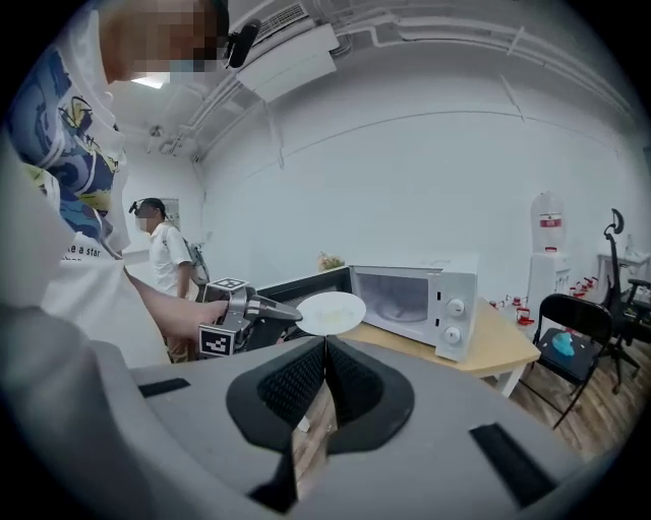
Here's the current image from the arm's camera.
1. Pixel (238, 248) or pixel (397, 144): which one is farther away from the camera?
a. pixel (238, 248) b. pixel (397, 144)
a
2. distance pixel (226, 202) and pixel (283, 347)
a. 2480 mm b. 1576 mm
a
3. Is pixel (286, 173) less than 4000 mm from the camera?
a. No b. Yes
b
